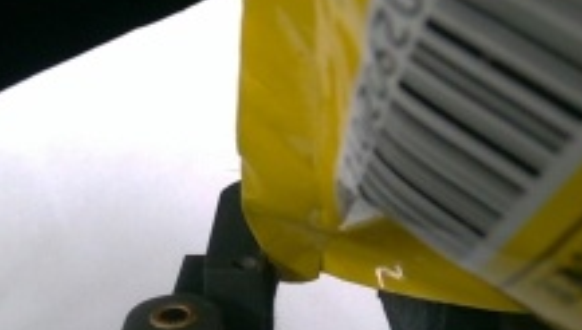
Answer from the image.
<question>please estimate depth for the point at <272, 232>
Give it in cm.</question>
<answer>8.6 centimeters</answer>
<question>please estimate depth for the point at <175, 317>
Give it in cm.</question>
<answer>7.2 centimeters</answer>
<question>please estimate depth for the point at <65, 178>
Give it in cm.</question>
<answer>32.0 centimeters</answer>
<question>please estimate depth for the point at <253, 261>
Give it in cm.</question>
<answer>8.3 centimeters</answer>
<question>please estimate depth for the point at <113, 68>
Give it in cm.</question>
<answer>39.2 centimeters</answer>
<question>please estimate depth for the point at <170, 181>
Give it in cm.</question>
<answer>30.2 centimeters</answer>
